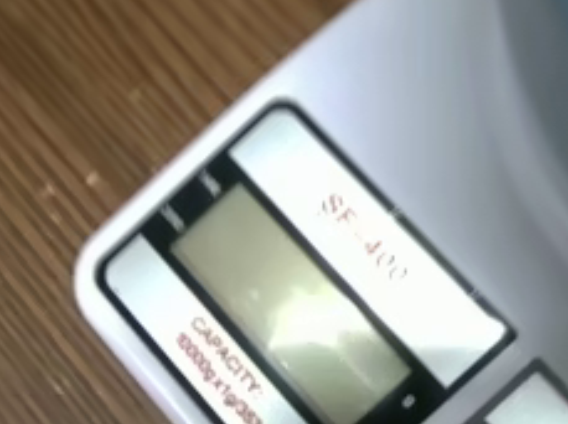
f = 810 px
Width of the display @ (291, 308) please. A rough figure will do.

2 cm

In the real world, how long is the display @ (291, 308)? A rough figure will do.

5 cm

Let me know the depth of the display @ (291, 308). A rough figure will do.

16 cm

